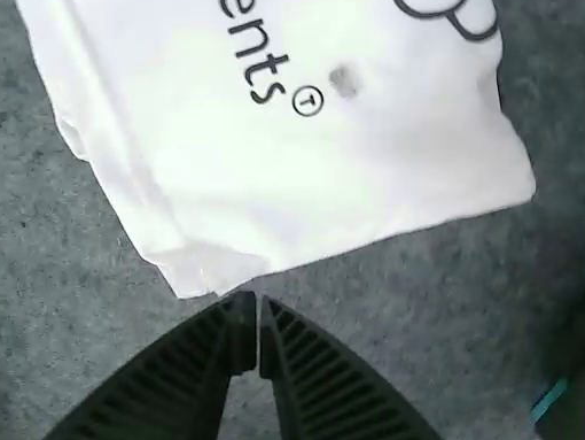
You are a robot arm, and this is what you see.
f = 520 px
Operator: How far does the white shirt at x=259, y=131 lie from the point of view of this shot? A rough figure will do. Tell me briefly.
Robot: From the viewpoint of this photo, the white shirt at x=259, y=131 is 22 cm away.
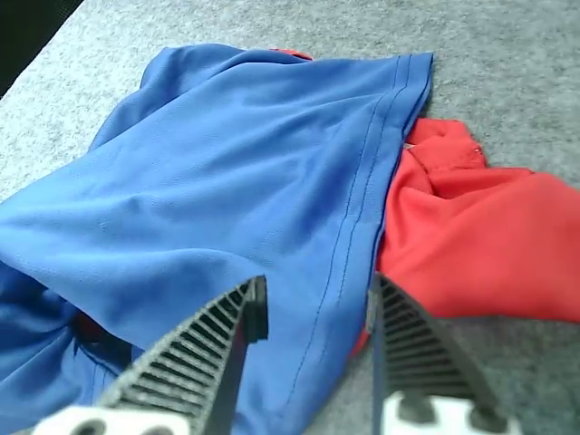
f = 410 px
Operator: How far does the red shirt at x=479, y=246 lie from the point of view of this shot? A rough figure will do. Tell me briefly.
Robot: From the viewpoint of this photo, the red shirt at x=479, y=246 is 16 cm away.
